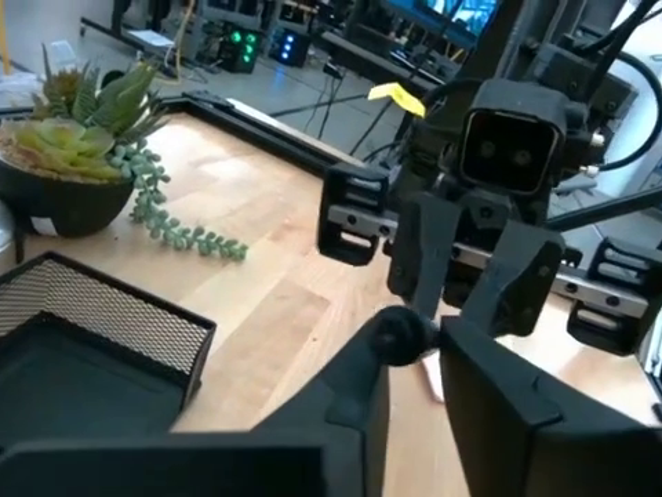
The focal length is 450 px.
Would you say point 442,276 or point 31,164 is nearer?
point 442,276

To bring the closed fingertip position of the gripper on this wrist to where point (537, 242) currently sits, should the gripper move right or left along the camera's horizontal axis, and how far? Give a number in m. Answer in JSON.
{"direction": "right", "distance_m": 0.078}

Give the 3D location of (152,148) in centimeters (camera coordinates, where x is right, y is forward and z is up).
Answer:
(-20.8, 54.2, 11.7)

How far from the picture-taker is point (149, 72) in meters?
0.352

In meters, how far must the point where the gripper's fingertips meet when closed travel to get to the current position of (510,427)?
0.048

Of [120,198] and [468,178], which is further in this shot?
[120,198]

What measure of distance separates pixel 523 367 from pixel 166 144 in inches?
22.42

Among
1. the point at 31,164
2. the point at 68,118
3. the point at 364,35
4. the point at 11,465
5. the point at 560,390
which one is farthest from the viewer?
the point at 364,35

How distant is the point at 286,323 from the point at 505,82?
232mm

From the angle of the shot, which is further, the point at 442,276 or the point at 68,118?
the point at 68,118

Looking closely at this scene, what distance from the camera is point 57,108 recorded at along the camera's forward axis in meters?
0.343

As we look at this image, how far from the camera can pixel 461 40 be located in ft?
4.246

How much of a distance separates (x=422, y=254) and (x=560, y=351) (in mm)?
367

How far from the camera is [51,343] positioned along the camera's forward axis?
264 mm

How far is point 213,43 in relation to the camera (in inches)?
175.19

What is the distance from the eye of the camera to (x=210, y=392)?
0.276 meters

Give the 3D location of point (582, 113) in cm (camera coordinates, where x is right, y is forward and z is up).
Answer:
(13.0, 22.0, 7.0)

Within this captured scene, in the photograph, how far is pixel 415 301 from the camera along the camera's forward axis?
0.182m

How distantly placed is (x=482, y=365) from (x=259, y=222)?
42.1cm

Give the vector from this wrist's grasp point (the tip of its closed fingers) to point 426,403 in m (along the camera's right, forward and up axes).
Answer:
(0.054, 0.224, -0.097)

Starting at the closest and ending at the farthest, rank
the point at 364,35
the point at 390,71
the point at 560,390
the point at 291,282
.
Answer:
1. the point at 560,390
2. the point at 291,282
3. the point at 390,71
4. the point at 364,35

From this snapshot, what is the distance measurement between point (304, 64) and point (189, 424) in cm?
537.8

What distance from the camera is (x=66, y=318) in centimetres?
27.2

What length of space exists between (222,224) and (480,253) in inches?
11.40

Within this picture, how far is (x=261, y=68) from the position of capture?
5.034 metres

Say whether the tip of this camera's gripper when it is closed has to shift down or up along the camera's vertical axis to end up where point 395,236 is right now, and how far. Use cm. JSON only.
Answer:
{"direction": "up", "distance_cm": 2.6}

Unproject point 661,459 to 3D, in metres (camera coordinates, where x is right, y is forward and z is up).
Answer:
(0.026, 0.033, -0.017)
